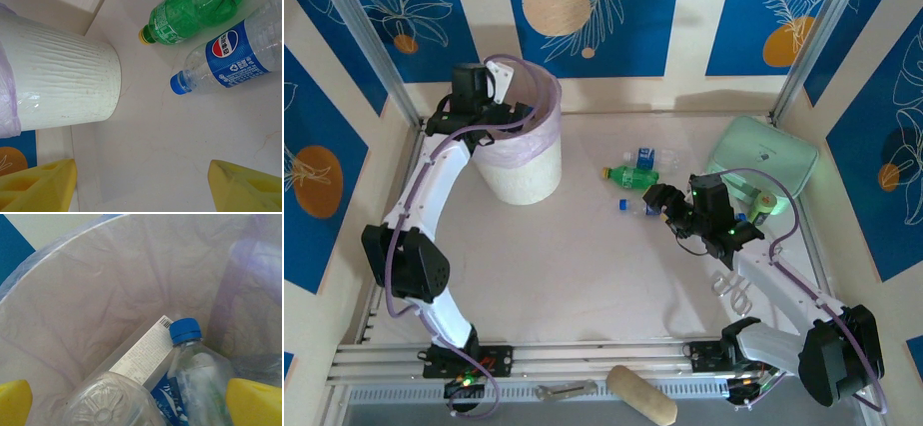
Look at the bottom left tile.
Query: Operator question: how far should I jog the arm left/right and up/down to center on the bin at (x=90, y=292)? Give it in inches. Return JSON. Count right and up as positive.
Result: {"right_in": -1.6, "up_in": 0.1}
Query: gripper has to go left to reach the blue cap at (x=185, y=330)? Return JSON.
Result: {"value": false}
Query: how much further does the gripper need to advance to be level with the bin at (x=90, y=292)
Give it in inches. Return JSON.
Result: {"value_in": 5.3}
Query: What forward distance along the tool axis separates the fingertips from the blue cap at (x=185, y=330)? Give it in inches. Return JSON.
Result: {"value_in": 3.5}
